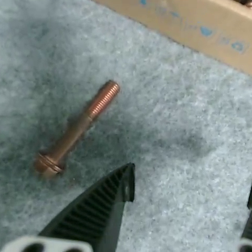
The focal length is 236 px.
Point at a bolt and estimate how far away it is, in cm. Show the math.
Position in the image: (78, 131)
Edges: (39, 173), (119, 90)
Size in the image = sqrt((119 - 39)**2 + (173 - 90)**2) = 115 px
Physical size ~ 7.3 cm
Depth = focal length * physical size / size in the image = 236 * 7.3 / 115 = 15.0 cm
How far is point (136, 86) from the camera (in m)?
0.166
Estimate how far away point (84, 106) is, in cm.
16.1
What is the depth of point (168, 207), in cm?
15.3
